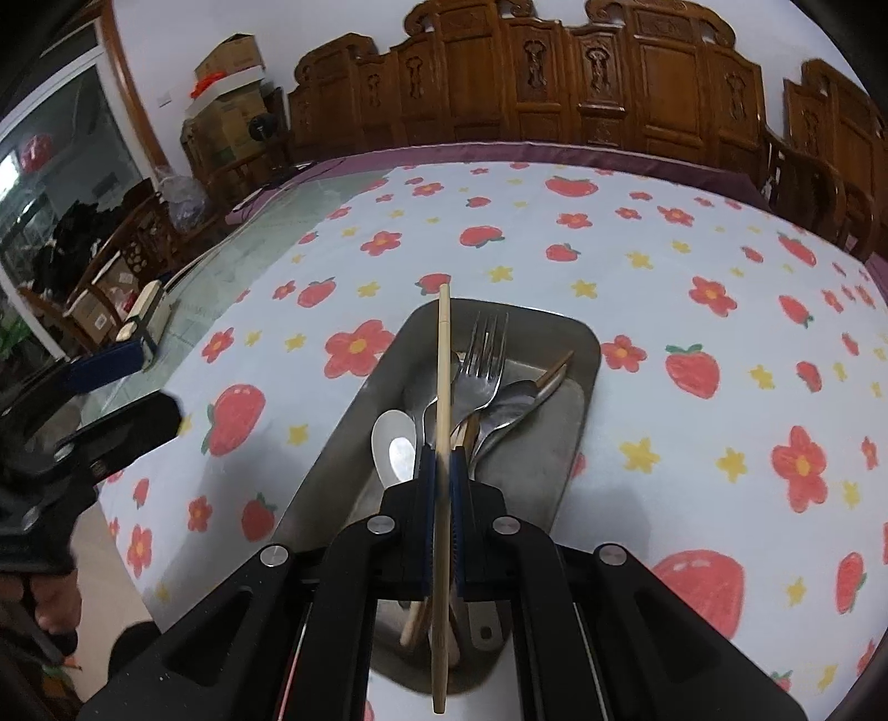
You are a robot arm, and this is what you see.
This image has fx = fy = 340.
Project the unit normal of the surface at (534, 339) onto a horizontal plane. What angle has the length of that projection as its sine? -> around 87°
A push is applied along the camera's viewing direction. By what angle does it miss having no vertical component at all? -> around 48°
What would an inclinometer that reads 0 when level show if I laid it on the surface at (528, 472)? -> around 2°
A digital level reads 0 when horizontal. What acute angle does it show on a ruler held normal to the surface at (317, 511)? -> around 1°
